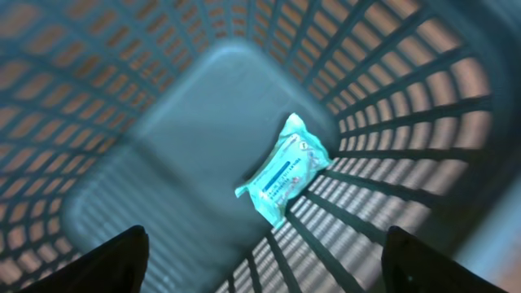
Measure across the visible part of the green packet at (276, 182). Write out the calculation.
Actual size ≈ 12.3 cm
Edge pixels: (256, 208), (313, 135)
Size in pixels = sqrt((313 - 256)^2 + (208 - 135)^2) = 93 px
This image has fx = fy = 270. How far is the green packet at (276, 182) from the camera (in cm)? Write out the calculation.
Distance from the camera = focal length * actual size / size in pixels = 270 * 12.3 / 93 = 35.7 cm
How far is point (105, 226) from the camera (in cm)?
35.2
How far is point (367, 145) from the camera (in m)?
0.280
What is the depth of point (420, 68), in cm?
20.0
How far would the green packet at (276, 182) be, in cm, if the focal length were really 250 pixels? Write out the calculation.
Distance from the camera = focal length * actual size / size in pixels = 250 * 12.3 / 93 = 33.1 cm
